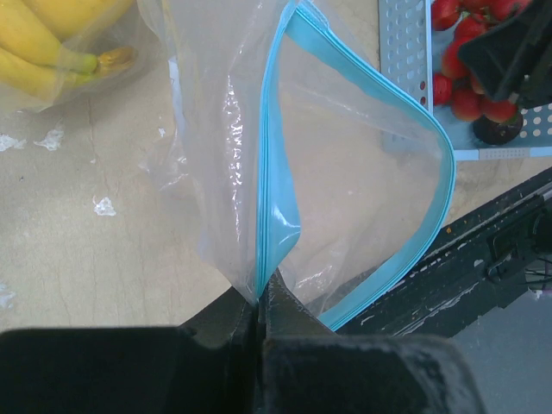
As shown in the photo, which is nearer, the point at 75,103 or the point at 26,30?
the point at 26,30

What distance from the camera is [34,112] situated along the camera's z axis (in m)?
0.271

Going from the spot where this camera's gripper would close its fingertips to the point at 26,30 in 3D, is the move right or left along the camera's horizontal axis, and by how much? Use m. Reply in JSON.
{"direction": "left", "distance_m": 0.139}

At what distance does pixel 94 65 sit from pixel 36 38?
0.049 m

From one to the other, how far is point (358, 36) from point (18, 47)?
0.316m

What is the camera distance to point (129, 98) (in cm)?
29.7

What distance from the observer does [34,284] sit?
0.284 metres

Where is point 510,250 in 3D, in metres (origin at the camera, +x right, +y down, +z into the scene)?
(0.331, 0.058, 0.478)

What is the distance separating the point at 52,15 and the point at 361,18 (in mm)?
305

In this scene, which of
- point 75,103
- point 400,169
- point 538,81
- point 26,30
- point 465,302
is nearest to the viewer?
point 26,30

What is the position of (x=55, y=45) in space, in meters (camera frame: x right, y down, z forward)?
(-0.140, -0.103, 0.207)

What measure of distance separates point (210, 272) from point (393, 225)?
22.9 cm

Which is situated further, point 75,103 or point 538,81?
point 75,103

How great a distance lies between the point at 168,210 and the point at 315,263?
0.169 meters

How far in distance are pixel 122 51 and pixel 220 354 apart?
0.949ft

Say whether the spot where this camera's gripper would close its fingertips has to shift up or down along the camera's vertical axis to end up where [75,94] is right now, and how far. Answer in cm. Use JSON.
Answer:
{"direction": "up", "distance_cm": 11.6}

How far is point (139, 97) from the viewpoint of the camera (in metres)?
0.300

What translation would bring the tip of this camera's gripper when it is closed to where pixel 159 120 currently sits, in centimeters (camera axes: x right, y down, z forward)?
(-10.3, -10.7, 15.9)

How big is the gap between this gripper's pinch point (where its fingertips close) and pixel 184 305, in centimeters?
21.4

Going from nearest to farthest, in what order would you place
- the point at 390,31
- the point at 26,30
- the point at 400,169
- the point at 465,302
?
the point at 26,30 < the point at 390,31 < the point at 400,169 < the point at 465,302

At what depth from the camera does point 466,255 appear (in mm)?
458

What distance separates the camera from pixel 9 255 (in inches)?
10.84

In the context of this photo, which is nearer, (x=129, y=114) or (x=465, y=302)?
(x=129, y=114)

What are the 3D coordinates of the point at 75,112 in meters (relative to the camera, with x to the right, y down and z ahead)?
(-0.175, -0.083, 0.283)

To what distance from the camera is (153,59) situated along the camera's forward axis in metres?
0.301

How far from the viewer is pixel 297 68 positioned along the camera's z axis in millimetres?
346

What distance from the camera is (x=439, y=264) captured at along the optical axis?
44.2 cm
